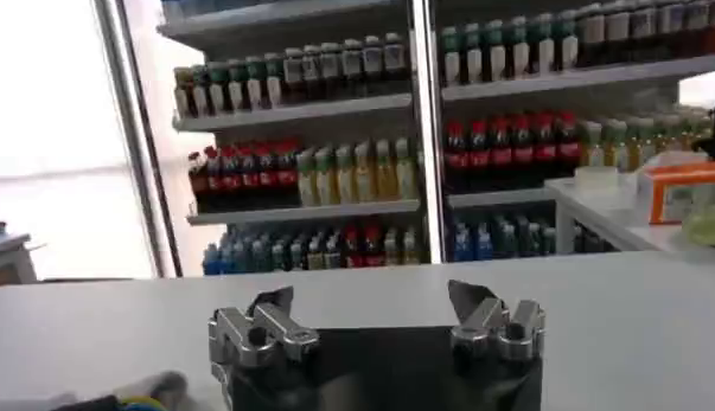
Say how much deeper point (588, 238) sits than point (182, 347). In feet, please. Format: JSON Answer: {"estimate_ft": 2.8}
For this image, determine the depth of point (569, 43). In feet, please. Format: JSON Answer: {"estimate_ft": 4.0}
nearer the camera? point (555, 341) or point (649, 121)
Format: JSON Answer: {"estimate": "point (555, 341)"}
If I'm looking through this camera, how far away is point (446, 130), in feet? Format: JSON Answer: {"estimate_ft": 4.4}
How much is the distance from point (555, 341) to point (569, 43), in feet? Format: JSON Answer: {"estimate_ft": 3.8}
